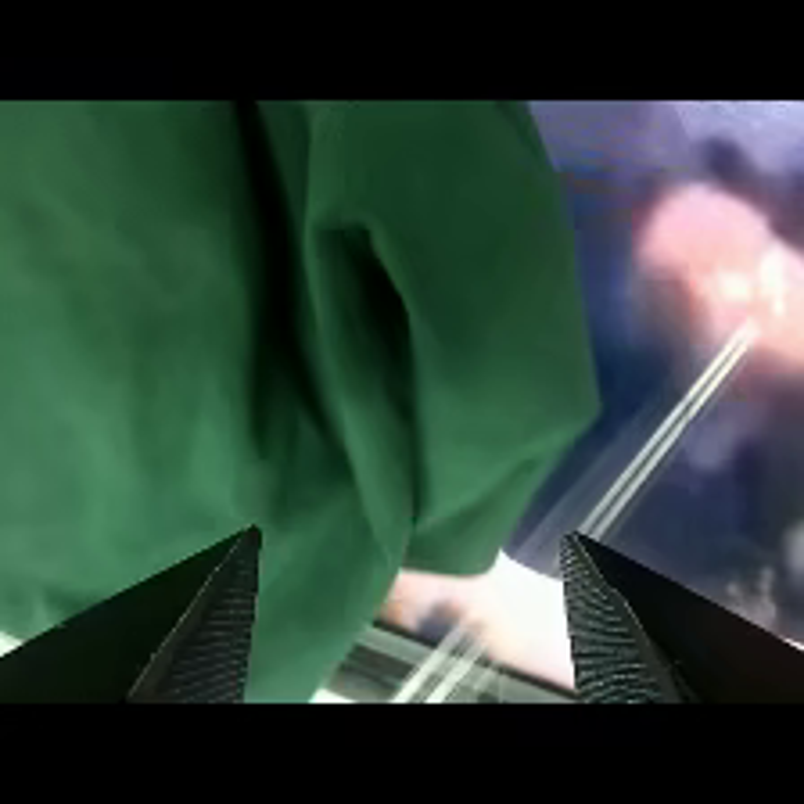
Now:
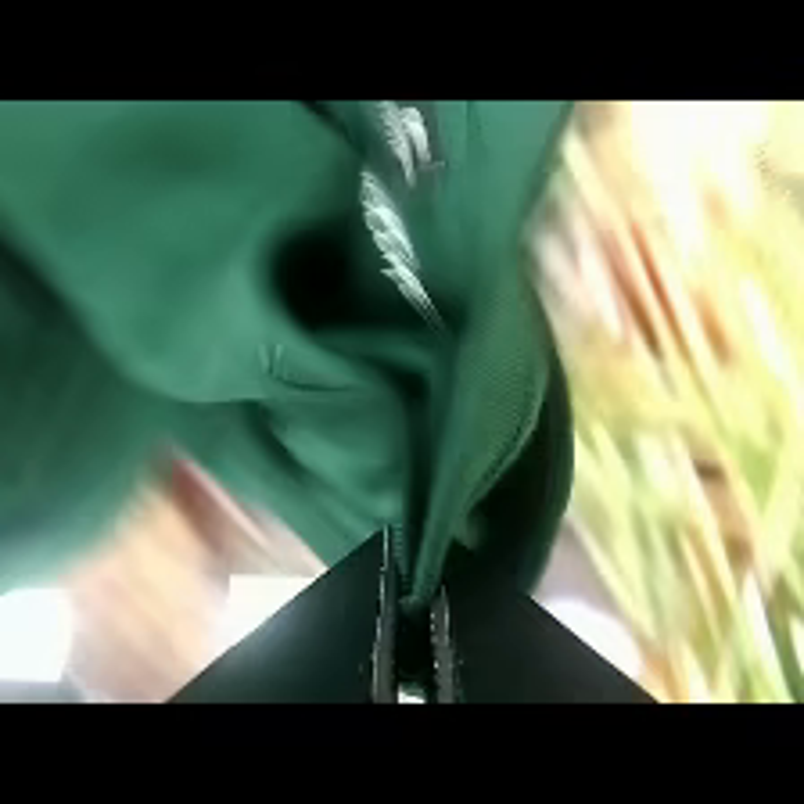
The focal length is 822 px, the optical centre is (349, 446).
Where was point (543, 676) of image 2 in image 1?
on the gripper
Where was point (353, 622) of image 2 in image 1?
on the gripper
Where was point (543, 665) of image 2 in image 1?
on the gripper
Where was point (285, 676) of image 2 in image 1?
on the gripper
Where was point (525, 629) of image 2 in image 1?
on the gripper
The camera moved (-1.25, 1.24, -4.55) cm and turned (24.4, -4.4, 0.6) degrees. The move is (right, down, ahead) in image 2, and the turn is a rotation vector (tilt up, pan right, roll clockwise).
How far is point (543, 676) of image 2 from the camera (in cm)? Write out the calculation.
Match in image 1: it moves with the camera, so can't triangulate
Estimated depth: about 10.9 cm
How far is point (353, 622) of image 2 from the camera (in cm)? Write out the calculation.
Match in image 1: it moves with the camera, so can't triangulate
Estimated depth: about 12.3 cm
